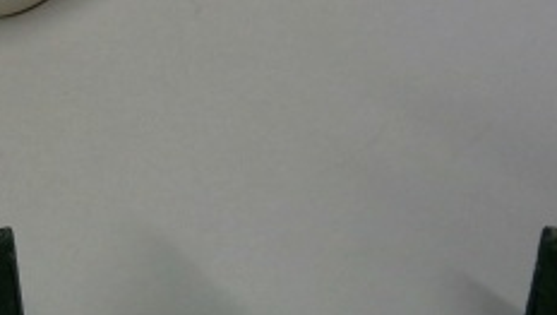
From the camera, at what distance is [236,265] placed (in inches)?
4.49

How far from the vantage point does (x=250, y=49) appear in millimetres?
159

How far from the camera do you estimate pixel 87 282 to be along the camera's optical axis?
0.114m

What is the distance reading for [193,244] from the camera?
118 millimetres

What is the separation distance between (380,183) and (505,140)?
0.104 ft

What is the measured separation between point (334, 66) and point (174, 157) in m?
0.052

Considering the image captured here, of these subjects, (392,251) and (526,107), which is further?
(526,107)

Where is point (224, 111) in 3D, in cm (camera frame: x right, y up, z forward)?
(-1.5, 1.2, 14.4)

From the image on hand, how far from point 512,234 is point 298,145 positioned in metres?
0.052

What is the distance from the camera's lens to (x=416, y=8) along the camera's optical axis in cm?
16.3

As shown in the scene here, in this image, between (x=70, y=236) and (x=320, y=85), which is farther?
(x=320, y=85)

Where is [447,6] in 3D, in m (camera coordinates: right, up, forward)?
(0.048, 0.043, 0.162)

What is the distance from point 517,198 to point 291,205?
0.049m

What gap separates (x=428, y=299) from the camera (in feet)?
0.349

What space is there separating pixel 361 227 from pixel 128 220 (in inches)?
2.17

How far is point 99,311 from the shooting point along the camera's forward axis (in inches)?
4.30

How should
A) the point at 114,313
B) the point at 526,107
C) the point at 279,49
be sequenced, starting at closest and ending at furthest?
the point at 114,313, the point at 526,107, the point at 279,49

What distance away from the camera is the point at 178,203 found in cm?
12.6

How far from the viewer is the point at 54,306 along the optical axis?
11.1 cm

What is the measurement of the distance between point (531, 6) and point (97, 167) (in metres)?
0.129

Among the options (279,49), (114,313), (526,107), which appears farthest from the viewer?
(279,49)

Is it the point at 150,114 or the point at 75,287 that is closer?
the point at 75,287

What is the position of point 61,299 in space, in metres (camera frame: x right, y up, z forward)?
(-0.049, -0.032, 0.112)
